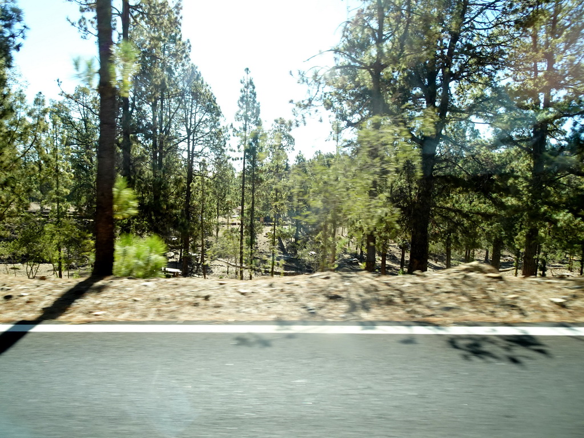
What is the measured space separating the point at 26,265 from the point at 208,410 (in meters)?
34.0

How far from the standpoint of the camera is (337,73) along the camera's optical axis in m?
13.4

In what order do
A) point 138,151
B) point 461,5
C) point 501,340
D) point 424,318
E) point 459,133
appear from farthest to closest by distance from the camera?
point 138,151 > point 459,133 > point 461,5 > point 424,318 > point 501,340

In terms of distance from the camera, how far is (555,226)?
15469 mm

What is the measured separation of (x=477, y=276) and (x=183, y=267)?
24446 millimetres

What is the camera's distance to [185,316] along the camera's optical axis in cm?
410

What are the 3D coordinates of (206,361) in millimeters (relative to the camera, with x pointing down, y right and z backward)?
(1068, -645, -2877)

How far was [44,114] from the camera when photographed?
19.0m

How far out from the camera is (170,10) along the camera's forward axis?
15.6m

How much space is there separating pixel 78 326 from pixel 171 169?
24.3 m

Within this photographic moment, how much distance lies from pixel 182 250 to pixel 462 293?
2931 centimetres

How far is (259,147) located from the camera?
9.54 meters

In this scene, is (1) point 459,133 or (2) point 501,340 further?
(1) point 459,133

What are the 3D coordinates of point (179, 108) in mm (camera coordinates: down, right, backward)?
(-8128, -8254, -28219)

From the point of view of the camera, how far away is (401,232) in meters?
16.0

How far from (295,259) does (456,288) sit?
45867 millimetres

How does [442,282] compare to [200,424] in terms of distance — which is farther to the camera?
[442,282]

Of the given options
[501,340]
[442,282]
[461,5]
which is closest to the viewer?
[501,340]

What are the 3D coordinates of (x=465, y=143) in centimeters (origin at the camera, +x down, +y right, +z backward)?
(-298, 683, -1511)

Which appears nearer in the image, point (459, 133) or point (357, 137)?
point (357, 137)

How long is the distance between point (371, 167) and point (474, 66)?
30.3ft

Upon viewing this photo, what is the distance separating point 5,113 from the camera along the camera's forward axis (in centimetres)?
1428

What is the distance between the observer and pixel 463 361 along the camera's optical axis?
114 inches
